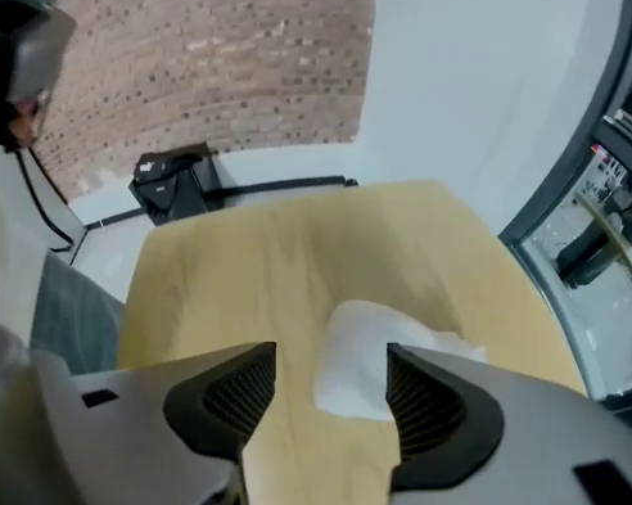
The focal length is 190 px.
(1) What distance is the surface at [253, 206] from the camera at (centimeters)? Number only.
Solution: 31.5
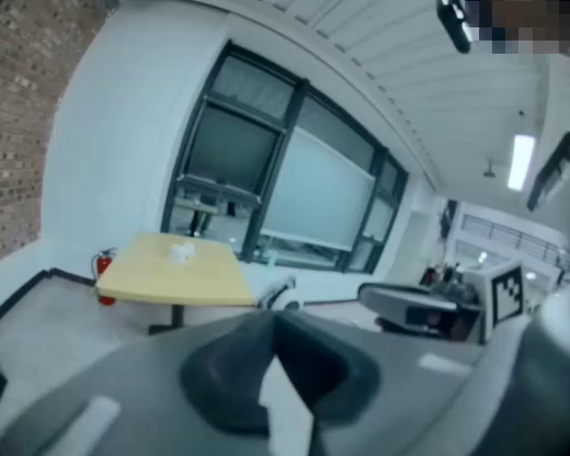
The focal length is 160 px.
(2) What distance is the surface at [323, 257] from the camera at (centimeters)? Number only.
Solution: 250.3
